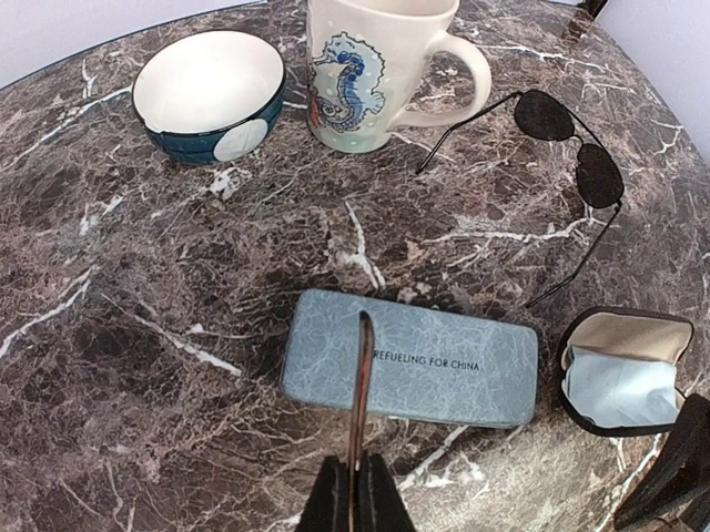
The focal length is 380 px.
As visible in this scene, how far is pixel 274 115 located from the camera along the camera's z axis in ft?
0.816

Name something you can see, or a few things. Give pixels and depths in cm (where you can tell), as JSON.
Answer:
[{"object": "open black oval case", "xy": [621, 371], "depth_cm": 24.7}, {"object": "small bowl", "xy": [205, 93], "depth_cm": 26.5}, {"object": "black wire-framed sunglasses", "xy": [599, 176]}, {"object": "grey-blue case", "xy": [444, 367], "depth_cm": 21.5}, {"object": "seahorse mug", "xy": [372, 67], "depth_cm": 20.5}]

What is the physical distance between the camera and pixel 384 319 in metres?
0.220

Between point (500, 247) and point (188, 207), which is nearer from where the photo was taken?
point (188, 207)

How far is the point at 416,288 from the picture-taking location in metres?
0.267

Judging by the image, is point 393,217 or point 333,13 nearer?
point 333,13

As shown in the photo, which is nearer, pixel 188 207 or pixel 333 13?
pixel 333 13

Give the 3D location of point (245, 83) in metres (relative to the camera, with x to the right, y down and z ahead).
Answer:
(-0.075, -0.137, 0.255)

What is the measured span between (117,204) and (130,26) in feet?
0.845

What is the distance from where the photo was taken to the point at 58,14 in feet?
0.877

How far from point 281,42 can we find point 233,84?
0.393ft

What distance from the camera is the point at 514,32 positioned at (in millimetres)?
416

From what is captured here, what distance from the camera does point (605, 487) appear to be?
22.9cm

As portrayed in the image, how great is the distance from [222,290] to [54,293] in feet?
0.445

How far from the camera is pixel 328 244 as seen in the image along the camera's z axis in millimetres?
269

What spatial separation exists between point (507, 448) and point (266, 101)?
29.4cm

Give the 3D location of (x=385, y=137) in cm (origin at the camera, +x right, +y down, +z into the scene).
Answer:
(3.2, -10.3, 29.2)

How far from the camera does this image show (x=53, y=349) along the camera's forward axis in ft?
0.698
